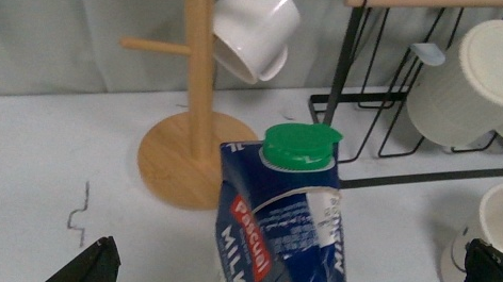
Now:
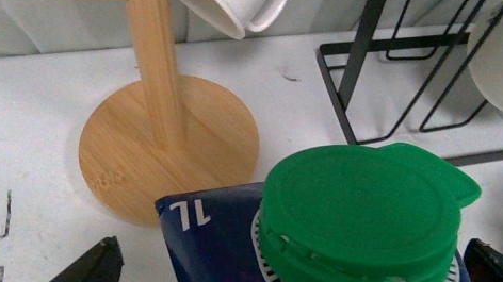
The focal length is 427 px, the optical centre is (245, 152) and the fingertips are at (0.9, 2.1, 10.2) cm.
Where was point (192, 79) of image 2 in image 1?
[218, 114]
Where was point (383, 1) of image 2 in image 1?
[347, 68]
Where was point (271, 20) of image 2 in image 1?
[274, 74]
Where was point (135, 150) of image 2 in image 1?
[177, 158]
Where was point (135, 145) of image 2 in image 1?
[177, 155]
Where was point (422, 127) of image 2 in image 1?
[380, 153]
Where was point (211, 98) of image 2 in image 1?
[231, 128]
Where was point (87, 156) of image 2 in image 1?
[143, 161]
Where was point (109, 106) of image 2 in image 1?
[158, 129]
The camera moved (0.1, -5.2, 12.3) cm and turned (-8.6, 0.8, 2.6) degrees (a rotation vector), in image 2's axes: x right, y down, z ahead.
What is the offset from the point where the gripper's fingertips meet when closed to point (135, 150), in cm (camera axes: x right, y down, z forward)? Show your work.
Same point in image 1: (177, 158)
Lens distortion: small
Corrected for the turn = (177, 158) rotated by (8.6, -0.8, -2.6) degrees = (169, 97)
Disparity in y = 97 - 150 = -53 px
Pixels from centre = 97 - 152 = -55 px
Depth = (focal length · move down - pixels from centre · move ahead) / disparity = (427 · (-5.2) - (-55) · 12.3) / (-53) = (-2220.4 - (-676.5)) / (-53) = -1543.9 / (-53) = 29.1 cm
Right of the camera = (x - centre x) · depth / focal length = (135 - 245) · 29.1 / 427 = -7.5 cm
Down from the camera = (y - centre y) · depth / focal length = (150 - 152) · 29.1 / 427 = -0.1 cm
From the fingertips = (right, down, depth) - fingertips = (-7.5, -0.1, 29.1) - (0.9, 2.1, 10.2) = (-8.4, -2.2, 18.9) cm
If I closed now, would that point be between the fingertips? no
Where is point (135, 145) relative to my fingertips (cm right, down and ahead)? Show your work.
Same point in image 1: (177, 155)
Lens distortion: small
Corrected for the turn = (177, 155) rotated by (8.6, -0.8, -2.6) degrees = (169, 94)
Disparity in y = 94 - 145 = -51 px
Pixels from centre = 94 - 152 = -58 px
Depth = (focal length · move down - pixels from centre · move ahead) / disparity = (427 · (-5.2) - (-58) · 12.3) / (-51) = (-2220.4 - (-713.4)) / (-51) = -1507 / (-51) = 29.5 cm
Right of the camera = (x - centre x) · depth / focal length = (135 - 245) · 29.5 / 427 = -7.6 cm
Down from the camera = (y - centre y) · depth / focal length = (145 - 152) · 29.5 / 427 = -0.5 cm
From the fingertips = (right, down, depth) - fingertips = (-7.6, -0.5, 29.5) - (0.9, 2.1, 10.2) = (-8.5, -2.6, 19.3) cm
If I closed now, would that point be between the fingertips? no
